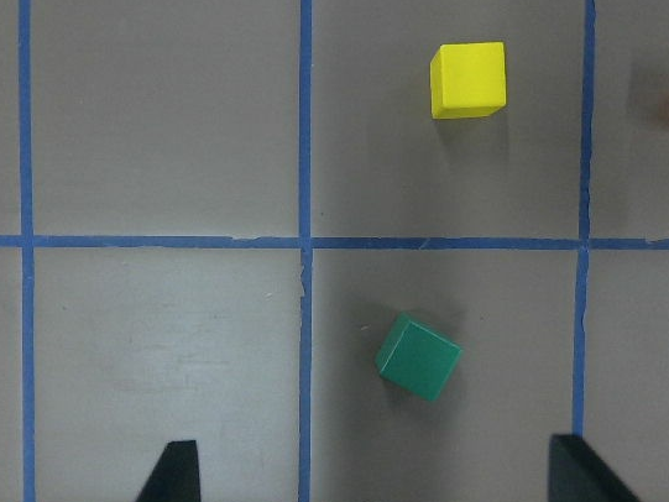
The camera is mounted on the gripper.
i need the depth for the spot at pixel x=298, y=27 487 mm
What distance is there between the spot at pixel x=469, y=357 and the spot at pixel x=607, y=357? 122 mm
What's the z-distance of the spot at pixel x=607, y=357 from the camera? 508 mm
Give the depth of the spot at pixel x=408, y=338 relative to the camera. 453 mm
